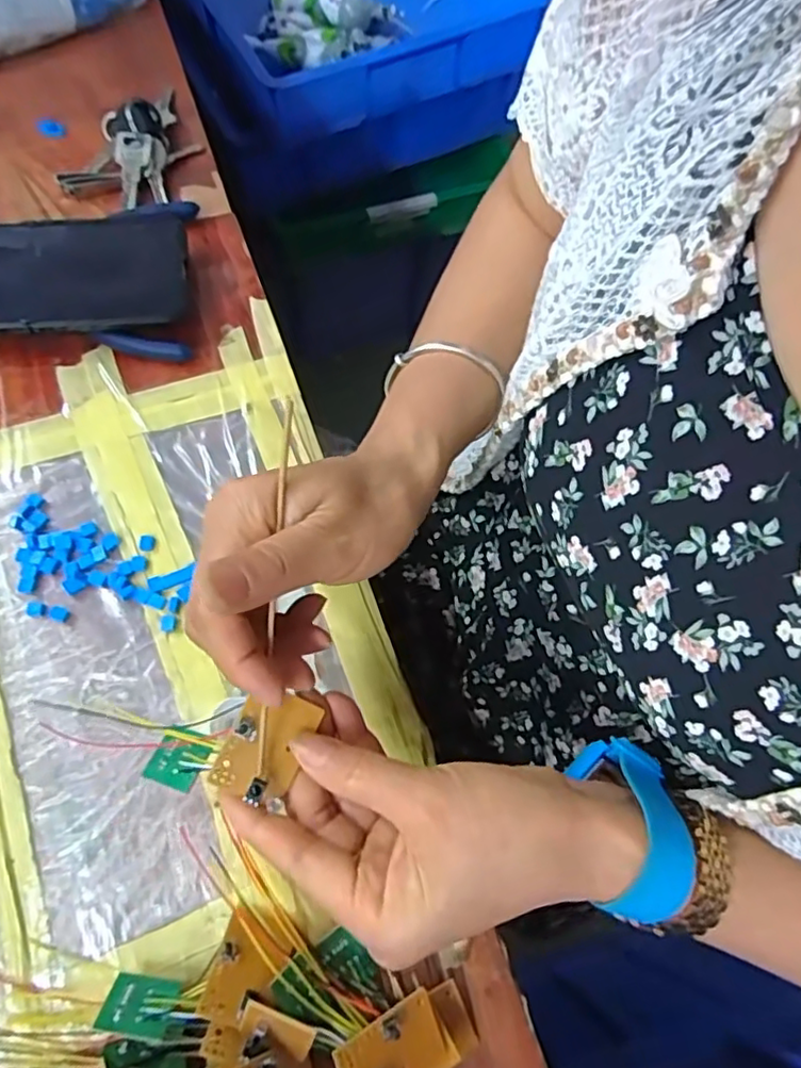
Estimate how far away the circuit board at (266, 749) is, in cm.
25.1
